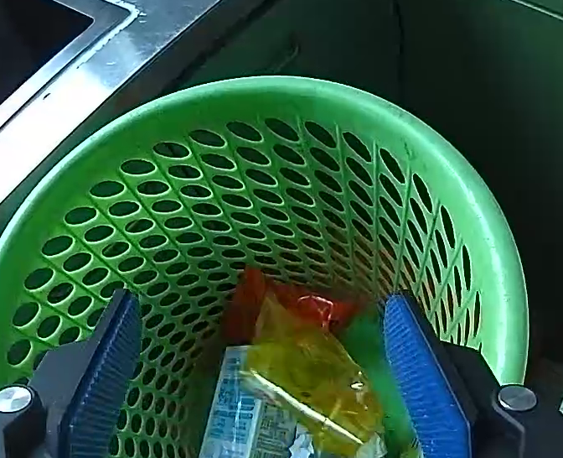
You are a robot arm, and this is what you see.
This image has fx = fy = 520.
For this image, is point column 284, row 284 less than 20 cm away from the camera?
nope
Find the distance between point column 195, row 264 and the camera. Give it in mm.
It's 385 mm away.
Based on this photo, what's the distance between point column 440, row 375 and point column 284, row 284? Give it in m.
About 0.339 m.
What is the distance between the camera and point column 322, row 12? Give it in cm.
48.2 cm from the camera.
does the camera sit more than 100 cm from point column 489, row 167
nope
